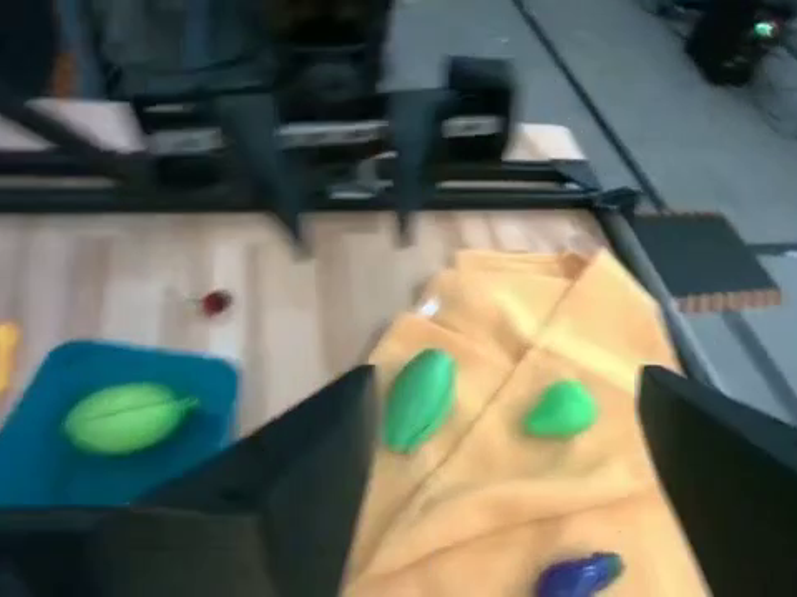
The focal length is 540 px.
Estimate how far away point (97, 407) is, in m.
0.363
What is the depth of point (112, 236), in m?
0.509
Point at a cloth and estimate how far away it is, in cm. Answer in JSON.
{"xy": [502, 503], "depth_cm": 40.7}
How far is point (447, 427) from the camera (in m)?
0.459
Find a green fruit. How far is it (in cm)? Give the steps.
Position in the image: (130, 415)
Edges: (130, 383), (130, 451)
Apparent size = 451 - 383 = 68 px
True size: about 4.6 cm
Distance = focal length * true size / apparent size = 540 * 4.6 / 68 = 36.5 cm
